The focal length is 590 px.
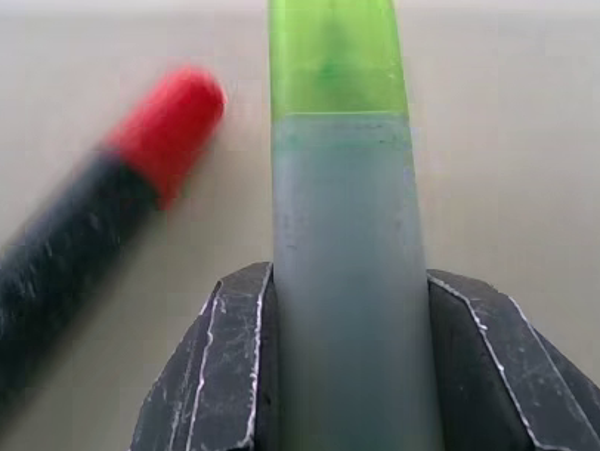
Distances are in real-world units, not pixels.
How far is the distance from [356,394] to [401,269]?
1.9cm

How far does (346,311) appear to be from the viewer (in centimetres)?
8.3

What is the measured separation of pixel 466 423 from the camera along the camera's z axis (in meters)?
0.072

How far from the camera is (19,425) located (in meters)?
0.103

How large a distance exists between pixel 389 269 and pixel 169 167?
0.051 m

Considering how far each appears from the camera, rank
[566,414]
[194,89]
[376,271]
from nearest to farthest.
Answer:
[566,414]
[376,271]
[194,89]

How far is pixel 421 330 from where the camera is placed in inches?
3.34

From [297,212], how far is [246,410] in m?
0.036

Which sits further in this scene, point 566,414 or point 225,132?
point 225,132

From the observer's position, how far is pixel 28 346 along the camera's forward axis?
3.96 inches

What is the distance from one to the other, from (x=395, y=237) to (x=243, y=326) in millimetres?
28

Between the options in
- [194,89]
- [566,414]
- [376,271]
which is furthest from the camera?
[194,89]

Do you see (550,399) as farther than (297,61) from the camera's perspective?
No

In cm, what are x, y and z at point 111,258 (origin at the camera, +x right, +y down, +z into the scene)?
(-3.5, 0.6, 11.0)

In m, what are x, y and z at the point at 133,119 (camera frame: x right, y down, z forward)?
(-0.033, -0.021, 0.116)

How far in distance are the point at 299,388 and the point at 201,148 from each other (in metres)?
0.060

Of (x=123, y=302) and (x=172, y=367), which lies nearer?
(x=172, y=367)

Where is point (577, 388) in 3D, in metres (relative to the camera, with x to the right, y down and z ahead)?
(0.031, 0.018, 0.064)

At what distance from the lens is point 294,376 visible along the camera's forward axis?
0.082 m

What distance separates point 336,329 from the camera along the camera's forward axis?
8.2cm

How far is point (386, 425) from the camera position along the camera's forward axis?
0.255ft

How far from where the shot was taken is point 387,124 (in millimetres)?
96

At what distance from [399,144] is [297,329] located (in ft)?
0.113
